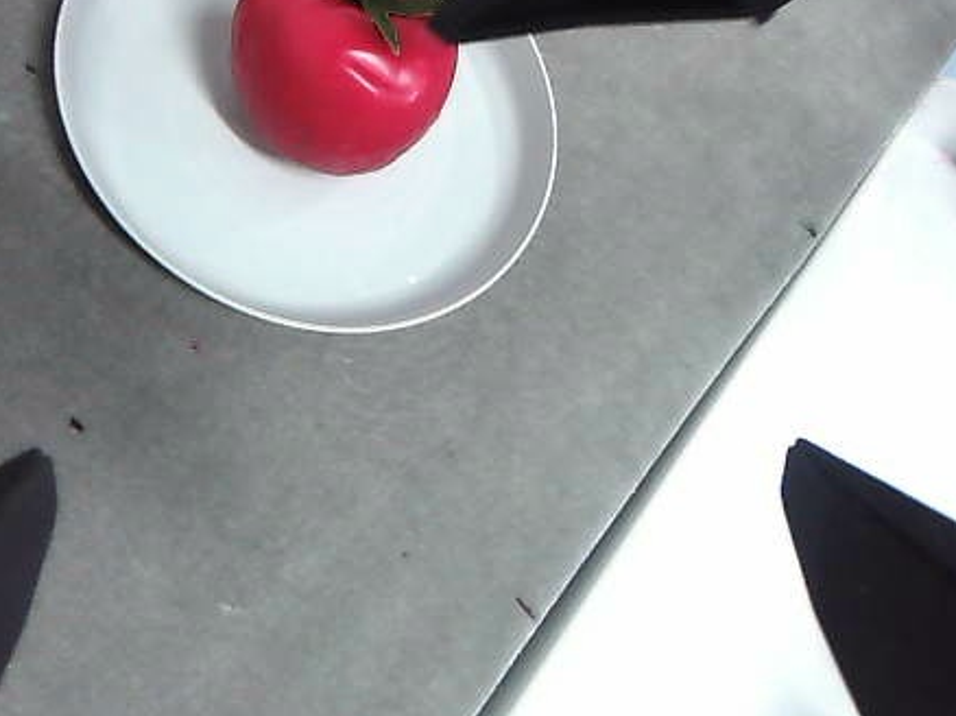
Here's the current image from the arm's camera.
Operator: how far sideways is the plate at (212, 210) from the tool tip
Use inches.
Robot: 2.9 inches left.
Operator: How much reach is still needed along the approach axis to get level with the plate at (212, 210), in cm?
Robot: About 21.8 centimeters.
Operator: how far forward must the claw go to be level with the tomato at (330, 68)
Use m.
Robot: About 0.205 meters.
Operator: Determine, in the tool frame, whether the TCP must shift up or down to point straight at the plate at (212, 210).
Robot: Down.
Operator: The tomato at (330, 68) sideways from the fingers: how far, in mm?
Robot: 30 millimeters left.
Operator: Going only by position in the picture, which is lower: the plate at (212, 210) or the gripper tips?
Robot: The gripper tips.
